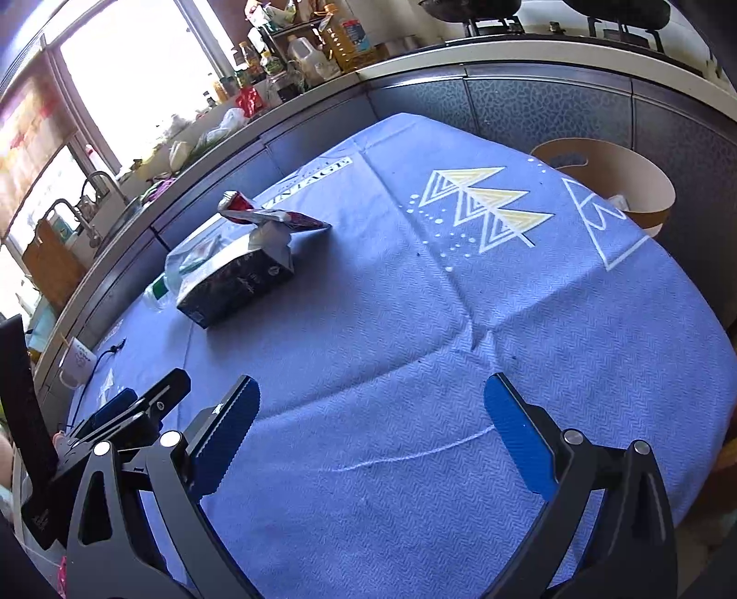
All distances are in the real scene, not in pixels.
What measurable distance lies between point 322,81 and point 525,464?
3.963 ft

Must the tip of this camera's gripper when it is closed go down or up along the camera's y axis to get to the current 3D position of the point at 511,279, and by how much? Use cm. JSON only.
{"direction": "up", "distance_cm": 5.1}

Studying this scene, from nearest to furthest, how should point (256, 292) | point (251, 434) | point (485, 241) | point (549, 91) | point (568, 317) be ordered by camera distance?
point (568, 317) → point (251, 434) → point (485, 241) → point (256, 292) → point (549, 91)

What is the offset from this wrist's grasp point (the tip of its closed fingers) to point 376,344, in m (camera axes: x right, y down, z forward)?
(0.002, -0.009, 0.052)

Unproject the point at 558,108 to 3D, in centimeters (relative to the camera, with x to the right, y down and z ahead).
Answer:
(35.5, -36.5, 35.4)

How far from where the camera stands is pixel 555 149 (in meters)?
0.316

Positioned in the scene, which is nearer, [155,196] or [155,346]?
[155,346]

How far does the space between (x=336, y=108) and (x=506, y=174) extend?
2.344ft

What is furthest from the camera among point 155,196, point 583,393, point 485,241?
point 155,196

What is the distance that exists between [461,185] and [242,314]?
24.7 centimetres

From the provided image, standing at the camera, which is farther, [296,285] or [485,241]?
[296,285]

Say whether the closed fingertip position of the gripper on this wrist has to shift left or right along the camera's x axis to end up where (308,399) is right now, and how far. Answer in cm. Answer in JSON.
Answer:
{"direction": "left", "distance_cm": 4.2}

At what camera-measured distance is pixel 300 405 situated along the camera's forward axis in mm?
175

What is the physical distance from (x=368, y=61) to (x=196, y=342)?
3.680 feet

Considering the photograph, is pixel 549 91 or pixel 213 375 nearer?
pixel 213 375

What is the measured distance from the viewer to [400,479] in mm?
127

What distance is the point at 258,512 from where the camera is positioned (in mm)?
136

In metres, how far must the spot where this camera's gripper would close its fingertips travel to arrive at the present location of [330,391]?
0.056

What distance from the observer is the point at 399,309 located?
191 mm

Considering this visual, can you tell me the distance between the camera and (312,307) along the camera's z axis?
225 mm

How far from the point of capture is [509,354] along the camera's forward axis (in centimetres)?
14.3

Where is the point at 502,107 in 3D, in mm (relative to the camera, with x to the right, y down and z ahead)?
(282, -419, 459)

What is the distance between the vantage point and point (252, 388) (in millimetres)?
102

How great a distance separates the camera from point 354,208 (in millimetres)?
291

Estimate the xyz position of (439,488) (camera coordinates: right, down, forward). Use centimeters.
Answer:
(3.4, 9.3, 11.7)

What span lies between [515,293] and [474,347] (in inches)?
1.77

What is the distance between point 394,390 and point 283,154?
767mm
